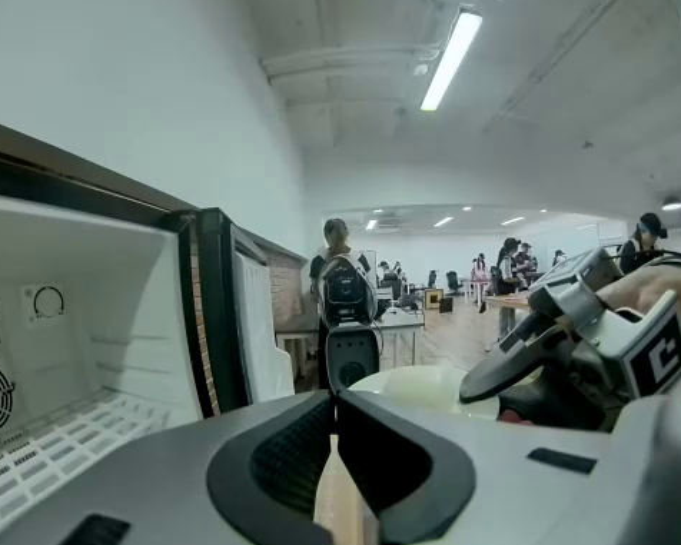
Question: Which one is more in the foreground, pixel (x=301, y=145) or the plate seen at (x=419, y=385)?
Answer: The plate seen at (x=419, y=385).

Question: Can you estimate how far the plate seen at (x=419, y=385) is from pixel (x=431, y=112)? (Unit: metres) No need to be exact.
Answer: 3.5 metres.

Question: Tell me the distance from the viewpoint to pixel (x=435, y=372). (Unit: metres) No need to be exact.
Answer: 0.2 metres.

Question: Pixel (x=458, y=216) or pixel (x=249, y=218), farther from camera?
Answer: Pixel (x=458, y=216).

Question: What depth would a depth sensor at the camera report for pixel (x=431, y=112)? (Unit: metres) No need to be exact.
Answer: 2.5 metres.

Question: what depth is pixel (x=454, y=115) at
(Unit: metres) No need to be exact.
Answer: 2.5 metres.

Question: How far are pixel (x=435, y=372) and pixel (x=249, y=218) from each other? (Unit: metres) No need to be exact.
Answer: 1.1 metres.

